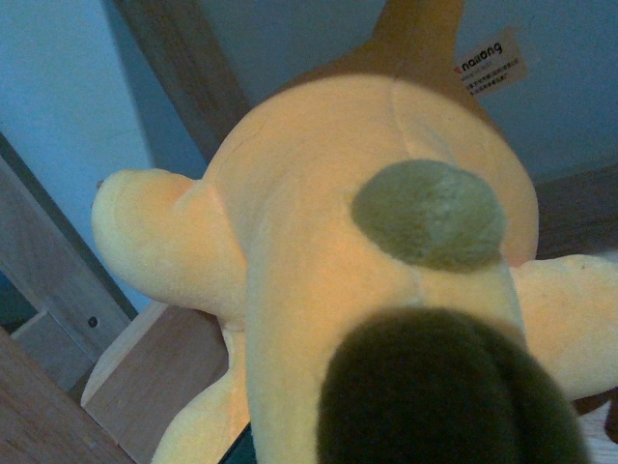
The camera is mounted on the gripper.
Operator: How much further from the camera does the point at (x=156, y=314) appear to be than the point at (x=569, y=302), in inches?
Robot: 3.1 inches
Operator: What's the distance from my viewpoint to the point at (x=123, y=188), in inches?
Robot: 4.9 inches
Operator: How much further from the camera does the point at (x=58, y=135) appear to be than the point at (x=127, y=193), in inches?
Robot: 10.5 inches
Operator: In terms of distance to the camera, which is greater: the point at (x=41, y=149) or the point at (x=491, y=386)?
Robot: The point at (x=41, y=149)
